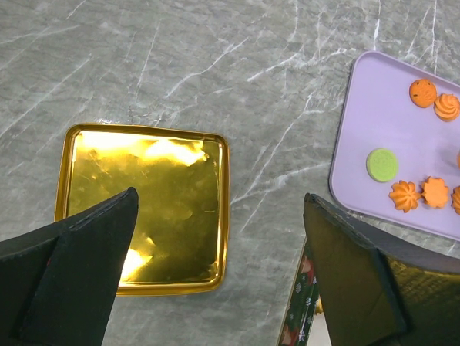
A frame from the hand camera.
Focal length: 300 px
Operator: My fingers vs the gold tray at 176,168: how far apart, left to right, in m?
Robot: 0.058 meters to the left
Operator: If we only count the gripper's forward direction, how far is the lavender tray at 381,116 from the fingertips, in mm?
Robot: 235 millimeters
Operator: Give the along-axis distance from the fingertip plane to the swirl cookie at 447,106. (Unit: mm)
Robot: 258 millimeters
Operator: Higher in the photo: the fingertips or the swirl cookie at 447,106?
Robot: The swirl cookie at 447,106
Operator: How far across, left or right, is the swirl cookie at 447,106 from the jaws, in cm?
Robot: 31.2 centimeters to the right
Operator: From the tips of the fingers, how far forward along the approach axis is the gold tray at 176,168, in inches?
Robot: 5.2 inches
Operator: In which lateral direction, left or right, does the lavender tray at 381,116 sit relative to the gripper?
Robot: Right
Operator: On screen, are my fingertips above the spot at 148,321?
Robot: Yes
